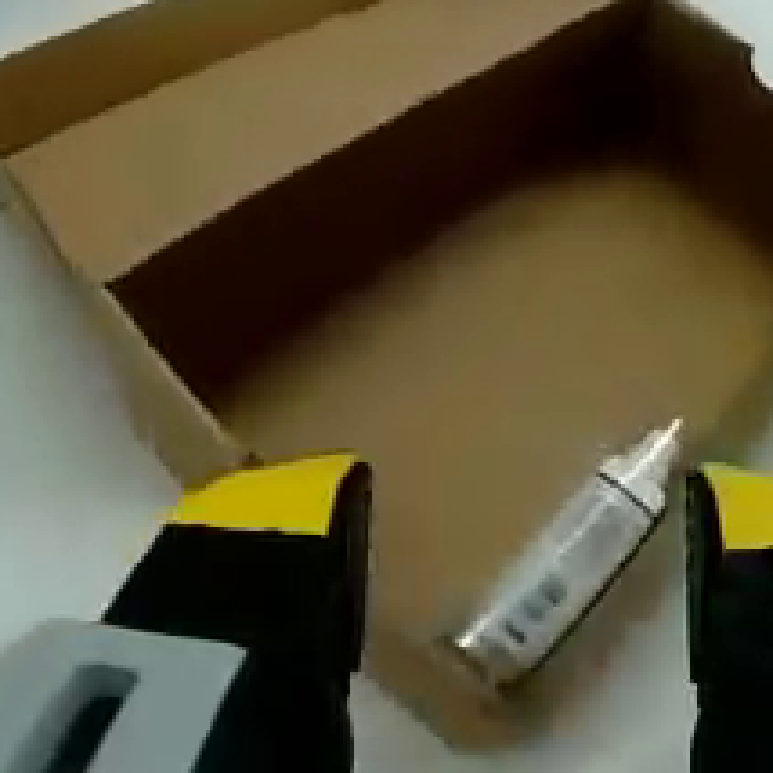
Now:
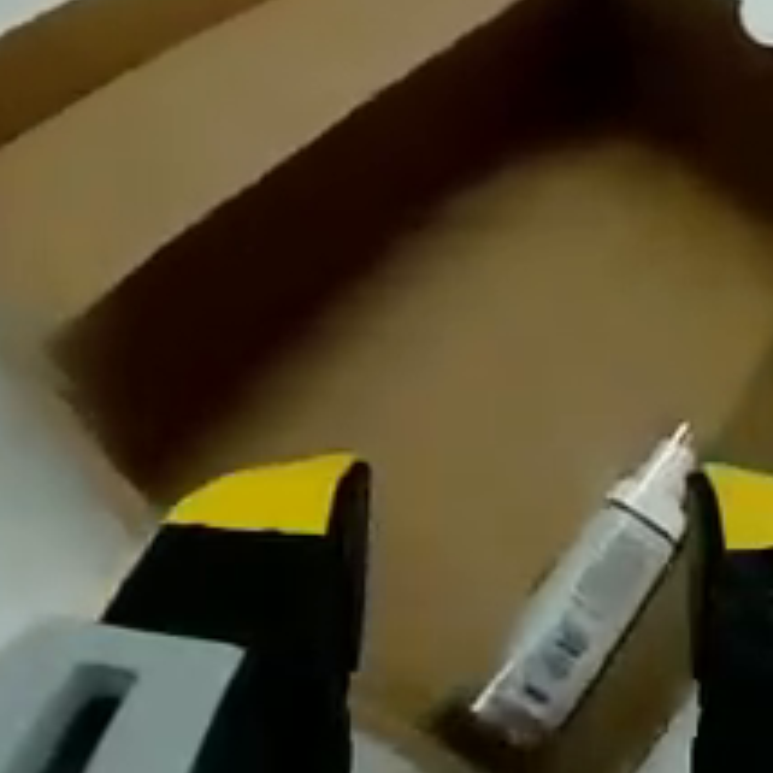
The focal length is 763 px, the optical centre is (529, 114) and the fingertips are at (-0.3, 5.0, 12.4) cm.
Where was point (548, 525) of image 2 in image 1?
[541, 497]
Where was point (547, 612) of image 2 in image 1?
[534, 567]
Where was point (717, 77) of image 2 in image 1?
[720, 114]
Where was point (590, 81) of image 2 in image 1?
[611, 115]
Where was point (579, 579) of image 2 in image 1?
[566, 541]
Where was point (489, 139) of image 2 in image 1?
[513, 160]
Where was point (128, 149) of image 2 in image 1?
[201, 132]
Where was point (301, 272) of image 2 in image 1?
[338, 257]
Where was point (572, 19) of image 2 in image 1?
[600, 58]
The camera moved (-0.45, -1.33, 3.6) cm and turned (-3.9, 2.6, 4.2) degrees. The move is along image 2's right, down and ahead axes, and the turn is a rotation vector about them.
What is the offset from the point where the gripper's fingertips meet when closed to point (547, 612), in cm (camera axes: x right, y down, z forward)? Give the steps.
Same point in image 1: (534, 567)
Lens distortion: too large to triangulate
Estimated depth ≈ 17.5 cm
Right of the camera ≈ 0.5 cm
Down from the camera ≈ 13.5 cm
From the fingertips = (right, down, depth) − fingertips = (0.5, 13.5, 17.5) − (-0.3, 5.0, 12.4) = (0.8, 8.5, 5.1) cm
Would closing now pinch that exact spot? no
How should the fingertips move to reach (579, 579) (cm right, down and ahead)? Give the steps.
Same point in image 1: (566, 541)
Lens distortion: too large to triangulate
Estimated depth ≈ 18.3 cm
Right of the camera ≈ 1.4 cm
Down from the camera ≈ 12.9 cm
From the fingertips = (right, down, depth) − fingertips = (1.4, 12.9, 18.3) − (-0.3, 5.0, 12.4) = (1.7, 7.9, 5.9) cm
Would closing now pinch that exact spot? no
